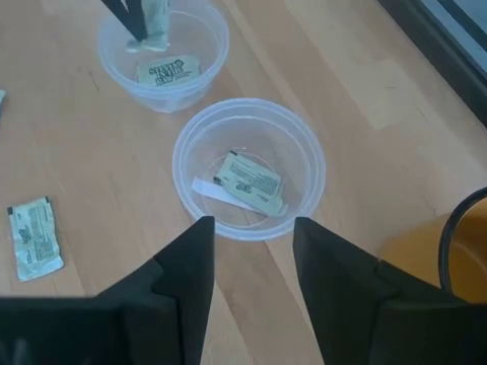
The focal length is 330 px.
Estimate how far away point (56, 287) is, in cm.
23.8
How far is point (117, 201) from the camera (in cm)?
26.5
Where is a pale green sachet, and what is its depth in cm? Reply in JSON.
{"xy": [40, 262], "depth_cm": 24.4}
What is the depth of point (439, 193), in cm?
27.6
